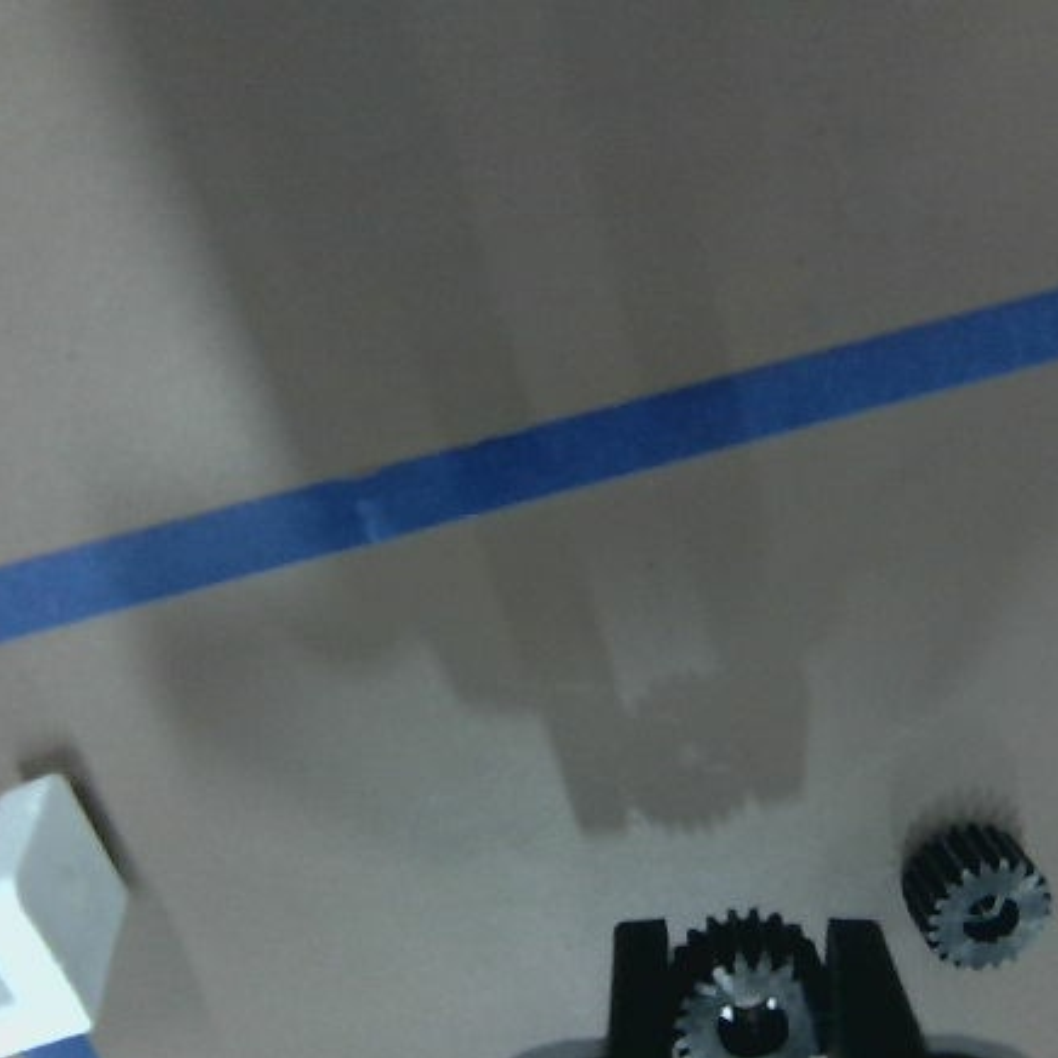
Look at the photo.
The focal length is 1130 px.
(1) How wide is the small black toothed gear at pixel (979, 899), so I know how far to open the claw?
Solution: Somewhere near 0.021m.
